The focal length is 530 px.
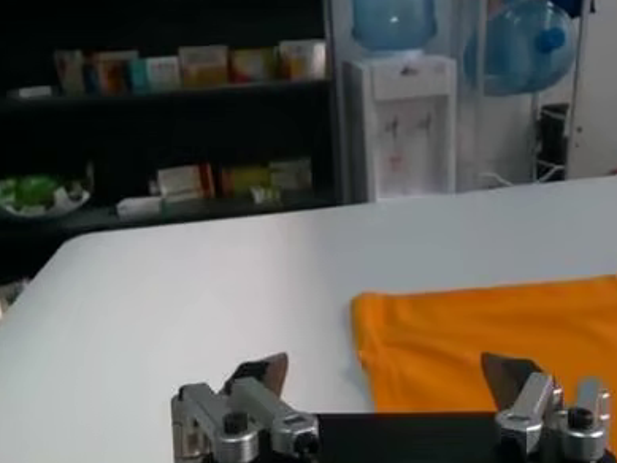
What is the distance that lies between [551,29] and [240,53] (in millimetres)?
948

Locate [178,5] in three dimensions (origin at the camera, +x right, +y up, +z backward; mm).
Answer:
(-402, 708, -1704)

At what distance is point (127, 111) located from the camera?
1.803 m

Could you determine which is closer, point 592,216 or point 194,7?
point 592,216

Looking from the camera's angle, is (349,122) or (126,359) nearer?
(126,359)

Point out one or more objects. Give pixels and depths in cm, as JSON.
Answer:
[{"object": "shirt", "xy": [614, 357], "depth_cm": 35.2}]

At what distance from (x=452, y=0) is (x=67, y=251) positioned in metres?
1.515

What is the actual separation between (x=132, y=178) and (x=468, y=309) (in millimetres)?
1650

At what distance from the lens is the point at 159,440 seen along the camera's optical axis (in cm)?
33.4

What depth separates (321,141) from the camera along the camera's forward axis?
1878mm

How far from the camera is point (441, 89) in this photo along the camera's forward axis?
4.992 feet

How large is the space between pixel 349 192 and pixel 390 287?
1.337 meters

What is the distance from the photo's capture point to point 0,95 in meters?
1.751

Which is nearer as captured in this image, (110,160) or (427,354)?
(427,354)

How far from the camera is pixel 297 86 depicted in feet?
5.162

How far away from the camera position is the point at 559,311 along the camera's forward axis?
0.414 metres

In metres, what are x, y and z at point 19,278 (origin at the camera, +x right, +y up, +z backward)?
(-1.001, -0.165, -1.926)

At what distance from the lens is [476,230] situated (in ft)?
1.895
